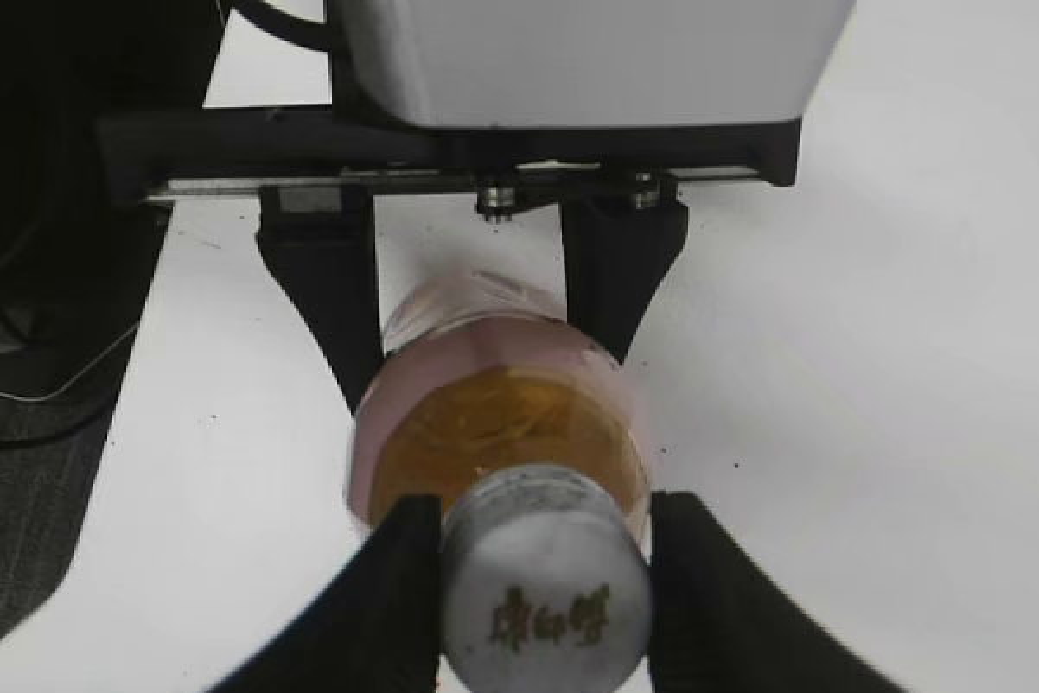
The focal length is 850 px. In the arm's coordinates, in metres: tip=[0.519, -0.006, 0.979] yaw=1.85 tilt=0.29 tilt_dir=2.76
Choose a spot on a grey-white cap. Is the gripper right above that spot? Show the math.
Grey-white cap: pixel (547, 609)
Where the gripper would land: (549, 560)
Error right in the picture ≈ -0.003 m
Error up in the picture ≈ 0.000 m
Picture right, in the arm's axes = (cos(yaw), sin(yaw)) = (cos(1.85), sin(1.85)) = (-0.276, 0.961)
Picture up, in the arm's axes = (-sin(yaw), cos(yaw)) = (-0.961, -0.276)
Move = error right × picture right + error up × picture up = -0.003 × (-0.276, 0.961) + 0.000 × (-0.961, -0.276) = (0.001, -0.003) m
Target = tip + move = (0.519, -0.006) + (0.001, -0.003) = (0.520, -0.009) m
Length of the move = √(0.001² + (-0.003)²) = 0.003 m
Lined up (within 0.02 m)? 0.003 < 0.02, so yes
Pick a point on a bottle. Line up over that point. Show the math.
Bottle: pixel (500, 424)
Where the gripper would land: (549, 560)
Error right in the picture ≈ -0.003 m
Error up in the picture ≈ 0.013 m
Picture right, in the arm's axes = (cos(yaw), sin(yaw)) = (cos(1.85), sin(1.85)) = (-0.276, 0.961)
Picture up, in the arm's axes = (-sin(yaw), cos(yaw)) = (-0.961, -0.276)
Move = error right × picture right + error up × picture up = -0.003 × (-0.276, 0.961) + 0.013 × (-0.961, -0.276) = (-0.012, -0.006) m
Target = tip + move = (0.519, -0.006) + (-0.012, -0.006) = (0.507, -0.012) m
Length of the move = √((-0.012)² + (-0.006)²) = 0.013 m
Lined up to begin with (within 0.02 m)? 0.013 < 0.02, so yes
